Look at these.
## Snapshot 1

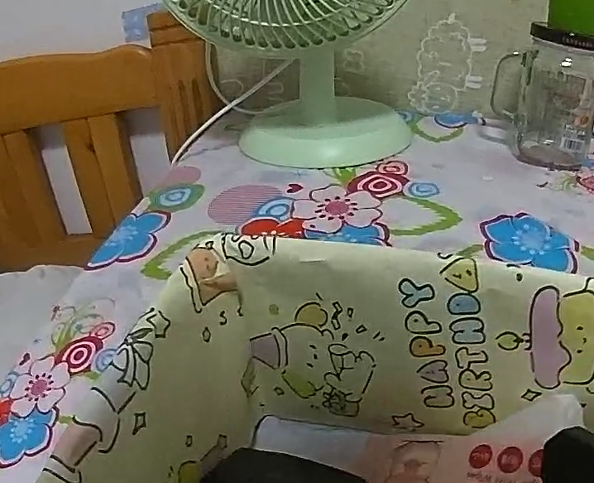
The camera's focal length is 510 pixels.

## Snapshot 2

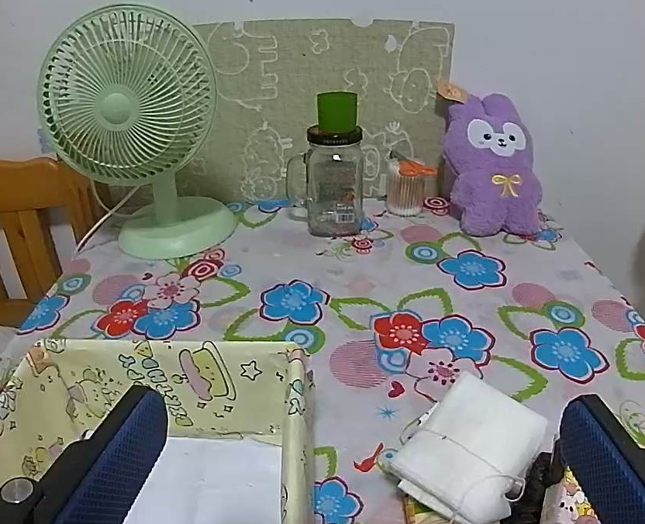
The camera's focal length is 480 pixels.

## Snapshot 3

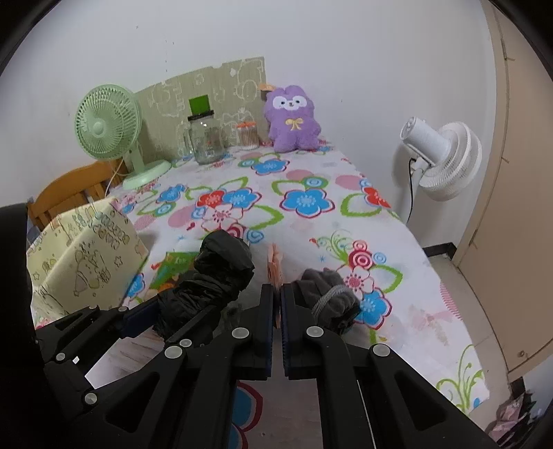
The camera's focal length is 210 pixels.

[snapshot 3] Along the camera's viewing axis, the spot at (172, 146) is 61.2cm out.
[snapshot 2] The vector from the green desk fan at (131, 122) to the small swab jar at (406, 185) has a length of 38.4cm.
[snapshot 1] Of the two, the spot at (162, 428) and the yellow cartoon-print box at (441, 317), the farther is the yellow cartoon-print box at (441, 317).
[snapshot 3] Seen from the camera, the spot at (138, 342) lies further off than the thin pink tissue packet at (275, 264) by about 3.2cm.
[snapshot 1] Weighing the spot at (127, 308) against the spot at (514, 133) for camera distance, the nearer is the spot at (127, 308).
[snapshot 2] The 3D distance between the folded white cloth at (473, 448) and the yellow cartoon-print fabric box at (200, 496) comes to 18.3cm.
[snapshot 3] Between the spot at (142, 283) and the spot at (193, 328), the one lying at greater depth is the spot at (142, 283).
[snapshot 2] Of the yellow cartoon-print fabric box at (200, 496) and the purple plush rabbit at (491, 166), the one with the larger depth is the purple plush rabbit.
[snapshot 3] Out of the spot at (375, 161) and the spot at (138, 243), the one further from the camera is the spot at (375, 161).
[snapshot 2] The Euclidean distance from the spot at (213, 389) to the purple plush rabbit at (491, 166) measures 48.4cm.
